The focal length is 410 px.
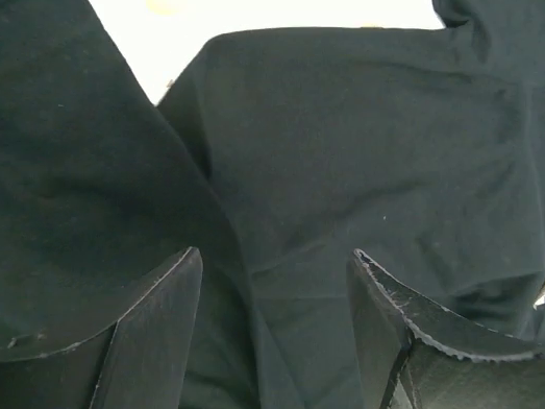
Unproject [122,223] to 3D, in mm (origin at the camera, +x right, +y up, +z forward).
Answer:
(-71, -9, 197)

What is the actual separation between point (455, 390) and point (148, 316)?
0.220ft

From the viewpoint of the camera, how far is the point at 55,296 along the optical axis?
0.195 m

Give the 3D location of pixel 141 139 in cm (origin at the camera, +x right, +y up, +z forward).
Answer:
(-6.0, 3.0, 18.9)

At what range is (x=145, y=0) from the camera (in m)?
0.173

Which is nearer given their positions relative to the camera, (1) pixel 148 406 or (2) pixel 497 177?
(1) pixel 148 406

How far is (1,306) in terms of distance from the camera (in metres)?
0.186

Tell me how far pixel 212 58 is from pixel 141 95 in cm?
3.7

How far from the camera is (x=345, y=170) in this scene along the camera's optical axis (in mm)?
244

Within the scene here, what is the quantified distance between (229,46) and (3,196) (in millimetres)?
118

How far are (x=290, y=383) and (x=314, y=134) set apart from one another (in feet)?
0.549

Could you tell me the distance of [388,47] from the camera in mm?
229

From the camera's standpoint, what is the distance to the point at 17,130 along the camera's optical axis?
16.8 cm

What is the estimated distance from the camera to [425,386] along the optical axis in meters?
0.063

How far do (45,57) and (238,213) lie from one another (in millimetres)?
112

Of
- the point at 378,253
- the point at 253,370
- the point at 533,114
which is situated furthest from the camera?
the point at 533,114

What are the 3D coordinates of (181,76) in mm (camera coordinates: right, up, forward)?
(-42, 59, 188)

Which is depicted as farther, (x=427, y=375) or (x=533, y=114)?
(x=533, y=114)

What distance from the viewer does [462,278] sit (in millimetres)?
324

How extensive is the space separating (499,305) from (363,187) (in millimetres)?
186

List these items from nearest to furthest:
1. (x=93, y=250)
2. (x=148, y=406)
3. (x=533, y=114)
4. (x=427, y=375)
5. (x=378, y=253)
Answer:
(x=427, y=375)
(x=148, y=406)
(x=93, y=250)
(x=378, y=253)
(x=533, y=114)

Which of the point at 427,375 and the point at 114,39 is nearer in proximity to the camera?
the point at 427,375

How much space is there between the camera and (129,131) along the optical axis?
18.6 centimetres
